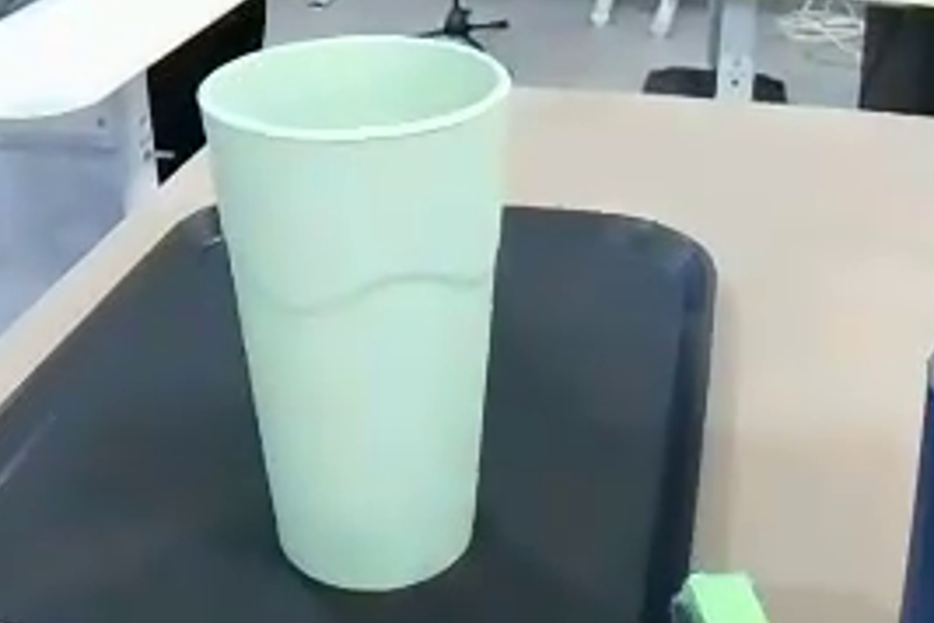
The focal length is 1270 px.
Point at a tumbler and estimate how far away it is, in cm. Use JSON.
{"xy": [358, 306], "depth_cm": 34.3}
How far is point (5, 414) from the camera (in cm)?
48.9
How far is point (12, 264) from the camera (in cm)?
269.0
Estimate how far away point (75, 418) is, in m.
0.503
